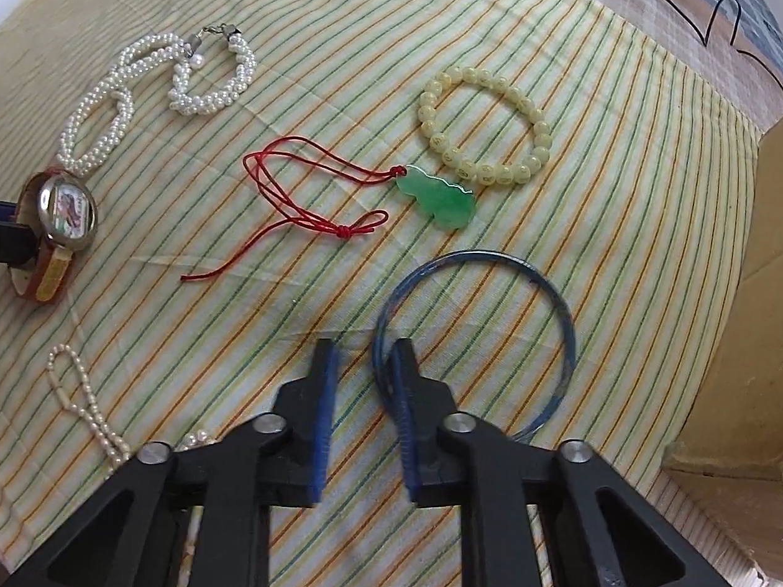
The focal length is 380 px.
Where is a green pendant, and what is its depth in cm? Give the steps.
Pixel: (437, 203)
Endpoints: (393, 180), (473, 216)
Size in pixels = sqrt((473 - 393)^2 + (216 - 180)^2) = 88 px
Physical size ≈ 3.2 cm
Depth = focal length * physical size / size in pixels = 380 * 3.2 / 88 = 13.8 cm
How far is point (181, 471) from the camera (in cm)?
6.4
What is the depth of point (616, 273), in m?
0.126
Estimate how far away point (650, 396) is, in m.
0.108
